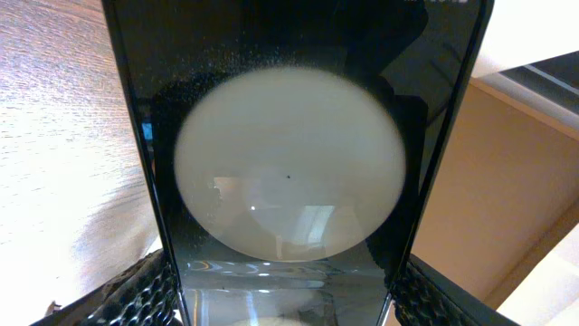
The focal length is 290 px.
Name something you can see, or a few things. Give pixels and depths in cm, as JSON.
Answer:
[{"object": "phone", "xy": [289, 172], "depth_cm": 7.4}]

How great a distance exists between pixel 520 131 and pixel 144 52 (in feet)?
3.300

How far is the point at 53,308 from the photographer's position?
0.289m

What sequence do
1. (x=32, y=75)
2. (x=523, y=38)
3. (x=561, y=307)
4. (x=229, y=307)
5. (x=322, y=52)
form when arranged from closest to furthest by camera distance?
(x=322, y=52), (x=229, y=307), (x=32, y=75), (x=523, y=38), (x=561, y=307)

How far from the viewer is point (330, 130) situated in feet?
0.223

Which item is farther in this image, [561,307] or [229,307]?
[561,307]

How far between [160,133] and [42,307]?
31.9cm

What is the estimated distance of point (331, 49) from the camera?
61mm

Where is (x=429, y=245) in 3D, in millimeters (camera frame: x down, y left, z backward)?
(256, -433, -908)

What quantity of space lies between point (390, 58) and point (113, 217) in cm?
31.3

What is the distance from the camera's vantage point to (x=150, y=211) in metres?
0.353

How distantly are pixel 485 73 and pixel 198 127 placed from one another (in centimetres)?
87.4

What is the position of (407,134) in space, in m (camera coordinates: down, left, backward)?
(-0.007, -0.028, -0.069)

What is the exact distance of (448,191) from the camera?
2.864 feet

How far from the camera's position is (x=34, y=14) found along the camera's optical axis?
13.7 cm

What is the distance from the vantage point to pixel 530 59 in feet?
1.786

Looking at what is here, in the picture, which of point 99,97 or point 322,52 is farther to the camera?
point 99,97

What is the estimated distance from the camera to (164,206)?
0.259 feet
